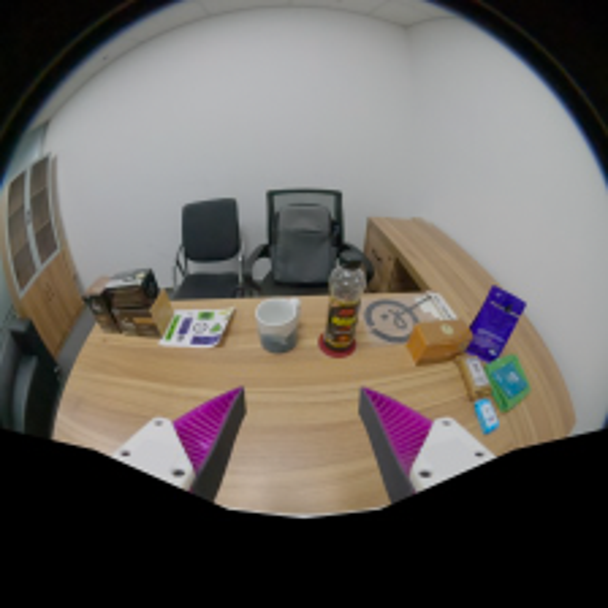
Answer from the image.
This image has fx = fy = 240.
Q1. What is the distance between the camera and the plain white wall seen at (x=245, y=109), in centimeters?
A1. 111.5 cm

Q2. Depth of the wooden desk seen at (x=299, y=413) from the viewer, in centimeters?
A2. 40.9 cm

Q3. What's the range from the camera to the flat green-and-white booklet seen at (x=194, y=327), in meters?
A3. 0.576 m

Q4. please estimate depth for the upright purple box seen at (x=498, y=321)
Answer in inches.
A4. 17.3 in

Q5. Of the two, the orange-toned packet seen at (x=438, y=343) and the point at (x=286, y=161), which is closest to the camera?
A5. the orange-toned packet seen at (x=438, y=343)

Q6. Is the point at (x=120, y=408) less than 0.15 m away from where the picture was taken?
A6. no

